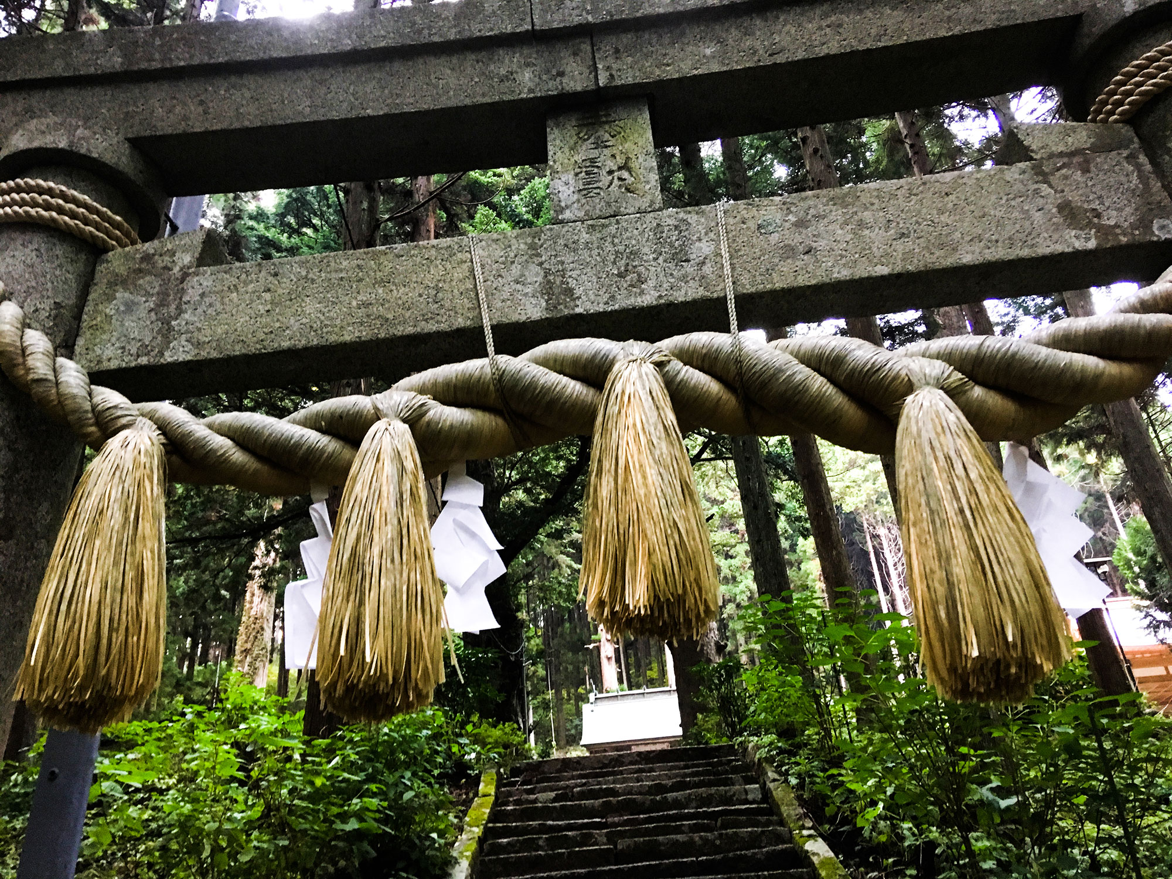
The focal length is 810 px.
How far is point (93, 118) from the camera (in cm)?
198.3
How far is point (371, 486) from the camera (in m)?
1.341
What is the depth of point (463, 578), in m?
1.475
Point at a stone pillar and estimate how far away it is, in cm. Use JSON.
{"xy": [602, 162], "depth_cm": 197.3}
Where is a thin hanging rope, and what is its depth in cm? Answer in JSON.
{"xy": [732, 309], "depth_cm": 157.3}
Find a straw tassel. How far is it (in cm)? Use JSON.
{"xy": [970, 555], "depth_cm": 121.1}
